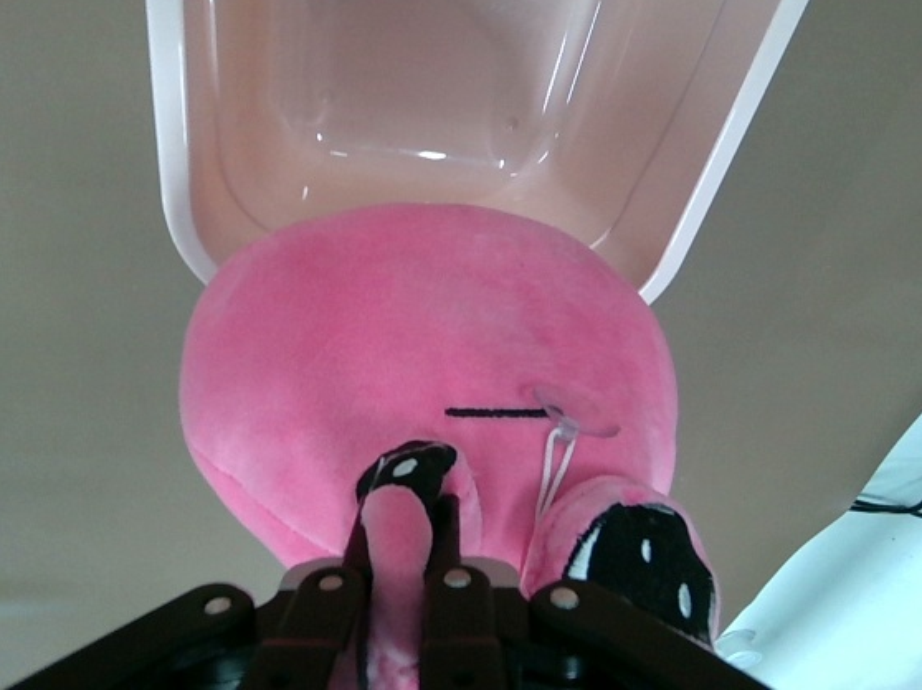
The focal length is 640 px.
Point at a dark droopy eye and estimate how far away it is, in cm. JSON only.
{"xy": [633, 550], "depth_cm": 15.1}
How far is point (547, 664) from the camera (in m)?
0.11
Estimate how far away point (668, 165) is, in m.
0.31
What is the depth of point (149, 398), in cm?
51.3
